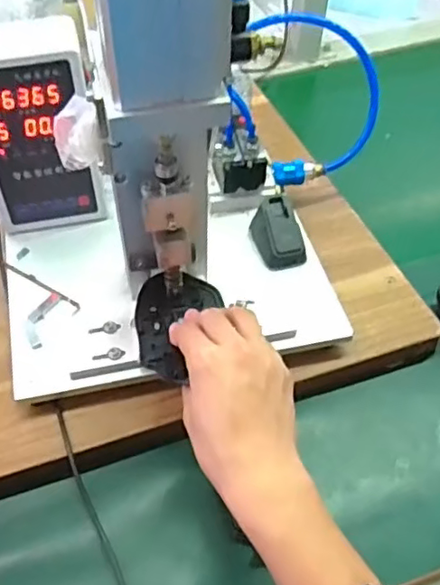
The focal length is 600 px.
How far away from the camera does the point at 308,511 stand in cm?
35.9

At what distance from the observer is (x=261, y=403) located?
39.3 centimetres

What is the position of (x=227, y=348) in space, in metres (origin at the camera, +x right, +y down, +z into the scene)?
(0.005, 0.039, 0.409)

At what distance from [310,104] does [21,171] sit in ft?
1.897

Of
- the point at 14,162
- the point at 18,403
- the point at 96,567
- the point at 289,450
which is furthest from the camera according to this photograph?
the point at 14,162

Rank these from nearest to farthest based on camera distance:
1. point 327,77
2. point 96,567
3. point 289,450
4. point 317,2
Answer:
point 289,450 → point 96,567 → point 317,2 → point 327,77

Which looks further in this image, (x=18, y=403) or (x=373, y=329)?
(x=373, y=329)

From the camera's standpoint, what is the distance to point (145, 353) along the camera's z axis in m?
0.472

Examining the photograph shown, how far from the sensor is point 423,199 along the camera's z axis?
4.359 feet

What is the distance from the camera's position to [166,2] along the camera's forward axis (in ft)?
1.026

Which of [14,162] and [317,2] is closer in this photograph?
[14,162]

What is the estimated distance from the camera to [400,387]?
0.576 metres

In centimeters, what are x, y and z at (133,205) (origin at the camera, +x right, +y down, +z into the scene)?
(-6.7, -6.5, 46.6)

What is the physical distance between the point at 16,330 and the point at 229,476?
0.269 metres

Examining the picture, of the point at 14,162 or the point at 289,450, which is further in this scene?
the point at 14,162

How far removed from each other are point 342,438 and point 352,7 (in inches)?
29.90

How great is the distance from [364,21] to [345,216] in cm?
48.3

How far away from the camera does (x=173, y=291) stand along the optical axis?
501mm

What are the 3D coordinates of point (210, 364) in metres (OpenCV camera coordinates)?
(-0.007, 0.049, 0.401)

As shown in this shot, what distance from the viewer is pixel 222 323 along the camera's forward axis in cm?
43.7

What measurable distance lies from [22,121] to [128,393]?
0.260 meters

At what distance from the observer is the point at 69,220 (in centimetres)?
64.1

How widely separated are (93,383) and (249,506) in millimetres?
204
